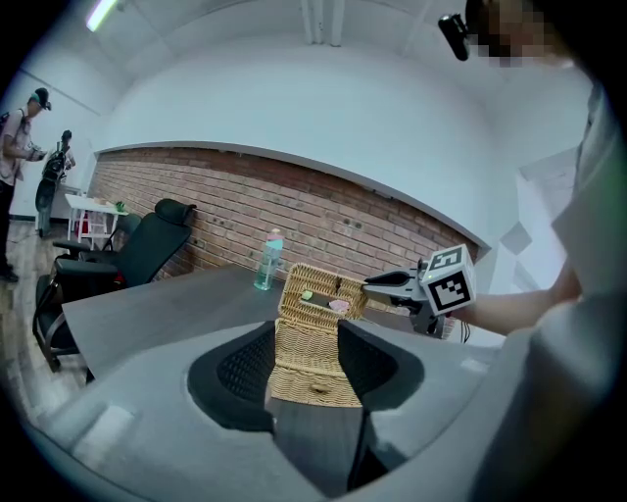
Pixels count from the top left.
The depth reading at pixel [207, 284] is 477 millimetres.
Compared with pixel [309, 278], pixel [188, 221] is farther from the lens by 568 millimetres.
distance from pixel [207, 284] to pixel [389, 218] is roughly 995 millimetres
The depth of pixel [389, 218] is 843 millimetres.
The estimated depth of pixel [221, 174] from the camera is 851 millimetres.
